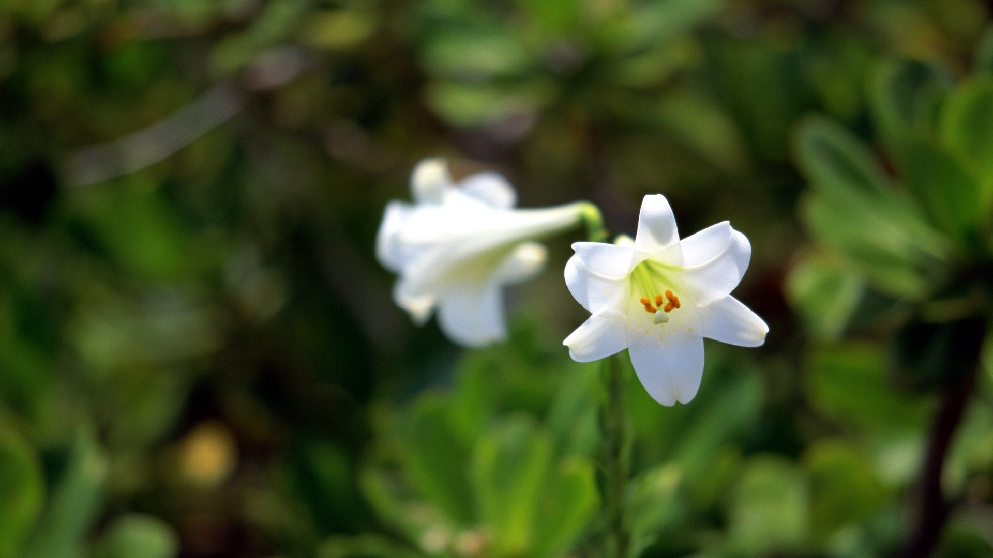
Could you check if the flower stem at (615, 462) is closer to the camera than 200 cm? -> yes
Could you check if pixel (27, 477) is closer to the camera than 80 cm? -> no
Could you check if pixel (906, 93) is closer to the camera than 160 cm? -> yes
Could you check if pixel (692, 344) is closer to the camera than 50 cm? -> no
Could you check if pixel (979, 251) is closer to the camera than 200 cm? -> yes
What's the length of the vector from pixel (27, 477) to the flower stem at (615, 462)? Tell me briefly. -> The actual distance between pixel (27, 477) and the flower stem at (615, 462) is close to 542 mm.
